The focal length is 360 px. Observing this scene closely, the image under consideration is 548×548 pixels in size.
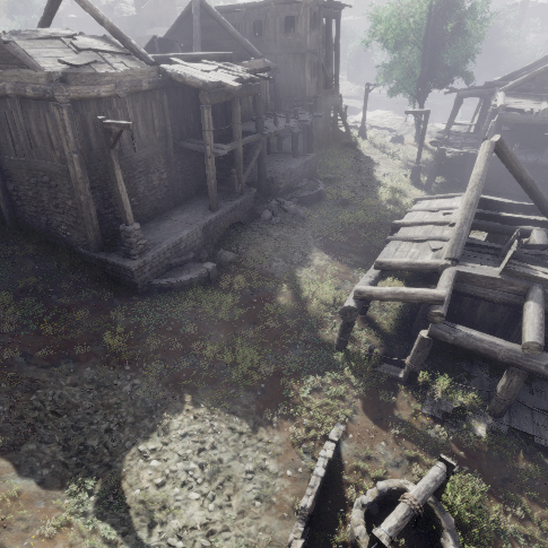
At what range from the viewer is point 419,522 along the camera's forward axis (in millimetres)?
7711

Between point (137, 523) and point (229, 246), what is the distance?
11595 mm

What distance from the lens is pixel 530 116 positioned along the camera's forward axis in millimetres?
22639

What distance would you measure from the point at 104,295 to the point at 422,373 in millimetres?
11079

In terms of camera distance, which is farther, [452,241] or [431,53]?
[431,53]

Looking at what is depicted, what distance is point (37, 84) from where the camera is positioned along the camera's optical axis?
448 inches

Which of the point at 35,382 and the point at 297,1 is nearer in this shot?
the point at 35,382

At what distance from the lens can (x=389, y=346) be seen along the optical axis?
42.1 ft

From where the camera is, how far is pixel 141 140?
14.8 meters

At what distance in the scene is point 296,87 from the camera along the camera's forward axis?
2638cm

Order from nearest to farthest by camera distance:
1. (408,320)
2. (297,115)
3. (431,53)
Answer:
(408,320) → (297,115) → (431,53)

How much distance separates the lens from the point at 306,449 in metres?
9.21

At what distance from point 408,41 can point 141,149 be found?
2822 cm

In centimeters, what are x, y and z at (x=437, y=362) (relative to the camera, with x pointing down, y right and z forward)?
(291, 530, 1219)

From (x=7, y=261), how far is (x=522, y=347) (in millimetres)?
16736

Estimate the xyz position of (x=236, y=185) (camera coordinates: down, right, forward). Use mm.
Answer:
(-4356, -1916, 18066)

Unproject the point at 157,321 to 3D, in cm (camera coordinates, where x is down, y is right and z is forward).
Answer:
(165, -404, 1215)

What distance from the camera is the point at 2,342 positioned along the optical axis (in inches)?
373

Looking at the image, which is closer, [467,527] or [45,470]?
[45,470]

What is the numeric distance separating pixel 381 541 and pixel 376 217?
17745mm

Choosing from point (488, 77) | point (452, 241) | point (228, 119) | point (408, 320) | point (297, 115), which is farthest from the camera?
point (488, 77)

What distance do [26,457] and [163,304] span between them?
6.43 metres

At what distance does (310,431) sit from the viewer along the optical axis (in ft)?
31.7
